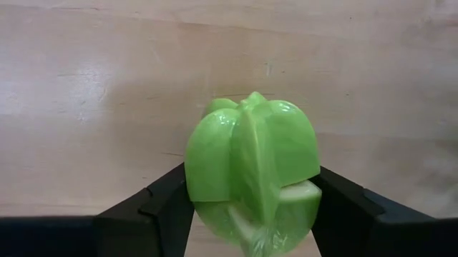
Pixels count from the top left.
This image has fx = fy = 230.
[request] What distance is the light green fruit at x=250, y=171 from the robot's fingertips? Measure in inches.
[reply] The light green fruit at x=250, y=171 sits 1.3 in from the gripper's fingertips.
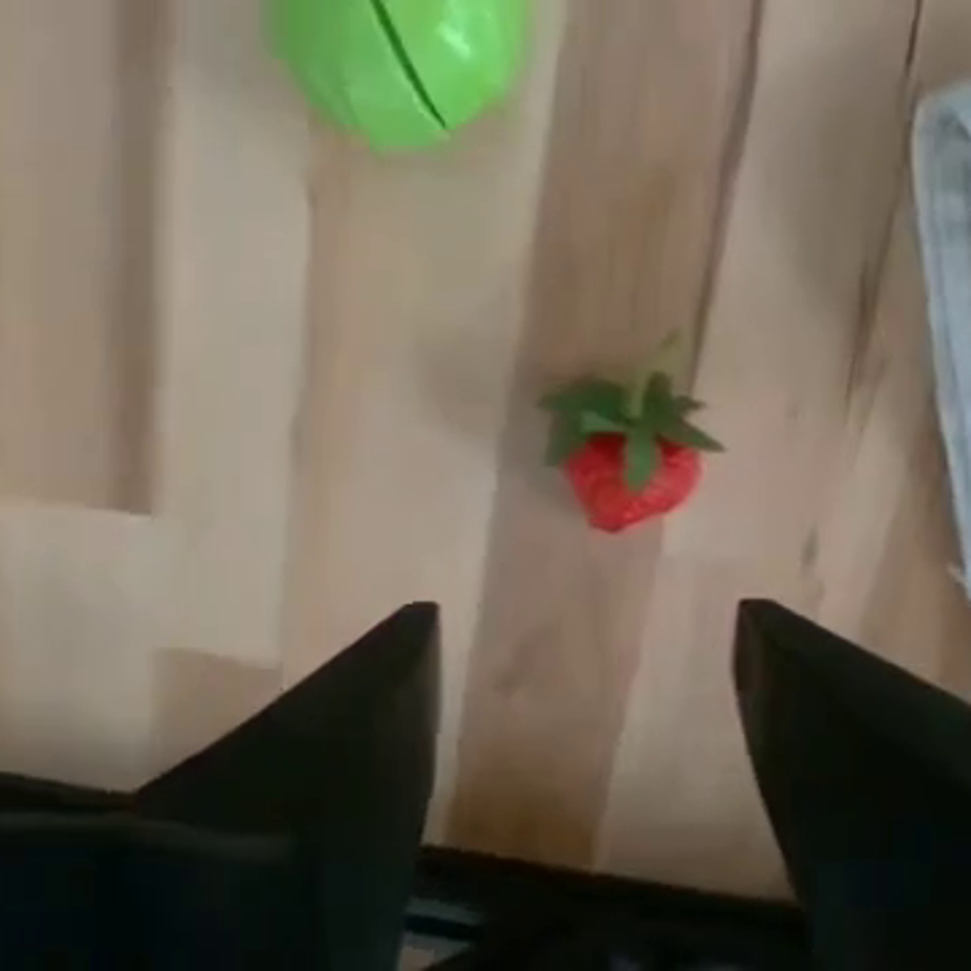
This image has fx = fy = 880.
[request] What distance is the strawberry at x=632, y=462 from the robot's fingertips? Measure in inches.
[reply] The strawberry at x=632, y=462 sits 3.3 in from the gripper's fingertips.
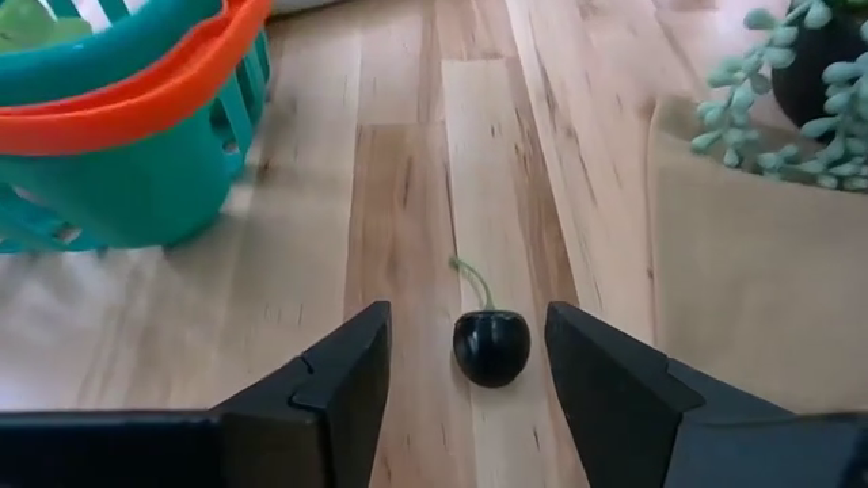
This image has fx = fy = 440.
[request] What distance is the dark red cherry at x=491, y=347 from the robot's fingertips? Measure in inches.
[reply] The dark red cherry at x=491, y=347 sits 1.2 in from the gripper's fingertips.
